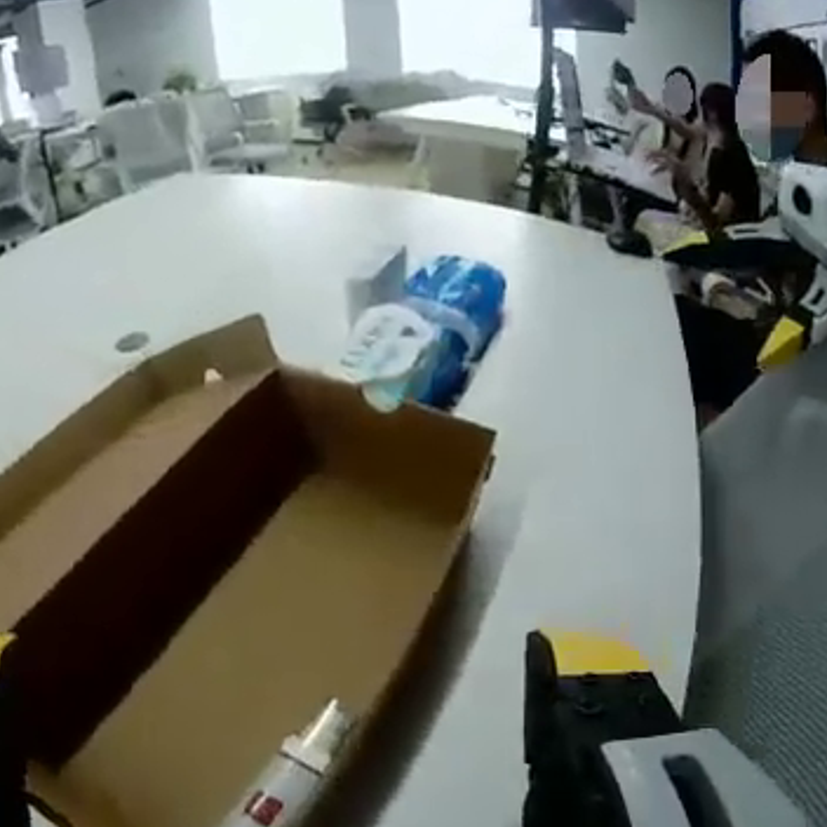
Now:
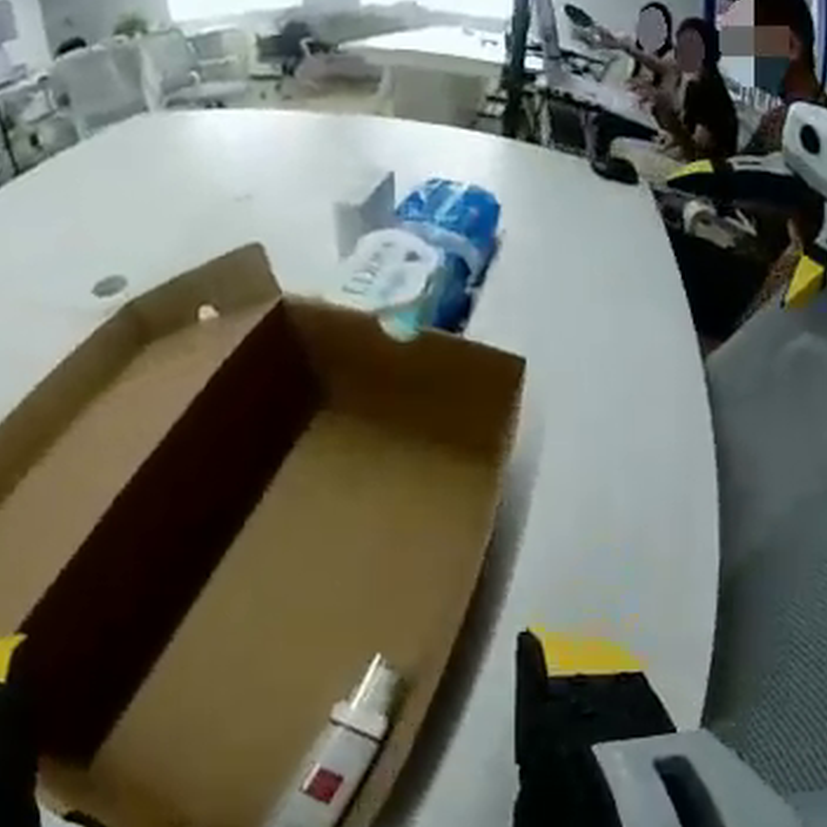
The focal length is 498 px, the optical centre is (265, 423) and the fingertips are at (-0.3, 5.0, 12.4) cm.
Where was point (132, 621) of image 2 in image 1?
[115, 646]
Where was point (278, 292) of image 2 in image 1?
[275, 361]
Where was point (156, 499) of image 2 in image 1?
[145, 537]
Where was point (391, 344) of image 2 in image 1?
[373, 414]
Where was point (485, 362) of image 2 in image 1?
[457, 434]
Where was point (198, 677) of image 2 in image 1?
[169, 707]
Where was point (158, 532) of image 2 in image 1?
[145, 567]
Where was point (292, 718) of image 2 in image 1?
[249, 746]
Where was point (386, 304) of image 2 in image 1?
[375, 376]
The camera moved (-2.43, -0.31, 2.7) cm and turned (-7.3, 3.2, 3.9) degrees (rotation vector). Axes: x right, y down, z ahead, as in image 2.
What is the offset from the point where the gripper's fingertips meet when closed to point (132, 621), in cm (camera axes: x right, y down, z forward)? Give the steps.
Match in image 1: (115, 646)
Lens distortion: too large to triangulate
Depth ≈ 23.8 cm
Right of the camera ≈ -6.9 cm
Down from the camera ≈ 10.3 cm
Offset = (right, down, depth) − fingertips = (-6.9, 10.3, 23.8) − (-0.3, 5.0, 12.4) = (-6.6, 5.3, 11.4) cm
Would closing now pinch that exact spot? no
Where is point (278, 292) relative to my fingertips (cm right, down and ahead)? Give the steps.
Match in image 1: (275, 361)
Lens distortion: small
Without the rotation = (275, 361) rotated by (7.3, -3.2, -3.9) degrees = (241, 296)
Shift in x = 241 − 278 = -37 px
Pixels from centre = 241 − 265 = -24 px
Depth = (focal length × move right − pixels from centre × move ahead) ÷ shift = (498 × (-2.43) − (-24) × 2.7) ÷ (-37) = (-1210.14 − (-64.8)) ÷ (-37) = -1145.34 ÷ (-37) = 31.0 cm
Right of the camera ≈ 0.8 cm
Down from the camera ≈ -8.4 cm
Offset = (right, down, depth) − fingertips = (0.8, -8.4, 31.0) − (-0.3, 5.0, 12.4) = (1.1, -13.4, 18.6) cm
Would closing now pinch that exact spot? no
